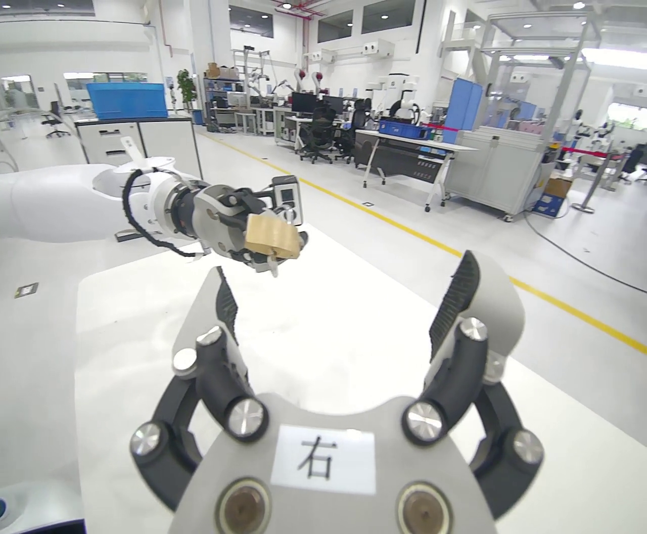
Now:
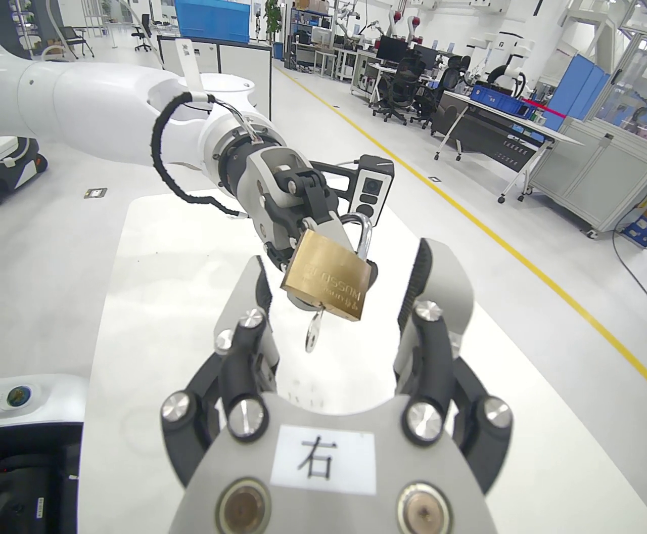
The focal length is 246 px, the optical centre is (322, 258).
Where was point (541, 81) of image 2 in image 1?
[435, 106]
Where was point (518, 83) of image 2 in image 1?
[415, 112]
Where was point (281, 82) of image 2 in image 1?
[207, 146]
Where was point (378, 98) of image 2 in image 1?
[302, 145]
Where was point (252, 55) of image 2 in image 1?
[174, 127]
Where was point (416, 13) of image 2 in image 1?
[318, 68]
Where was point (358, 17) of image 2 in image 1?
[267, 78]
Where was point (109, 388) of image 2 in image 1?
[95, 453]
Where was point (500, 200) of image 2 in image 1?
[427, 209]
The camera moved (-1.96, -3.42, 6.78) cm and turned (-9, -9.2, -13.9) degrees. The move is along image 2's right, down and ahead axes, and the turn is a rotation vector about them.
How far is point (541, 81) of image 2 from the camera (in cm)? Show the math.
Match in image 1: (435, 106)
Lens distortion: too large to triangulate
Estimated depth: about 405.6 cm
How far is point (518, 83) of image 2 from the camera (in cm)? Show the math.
Match in image 1: (415, 112)
Lens distortion: too large to triangulate
Estimated depth: about 307.1 cm
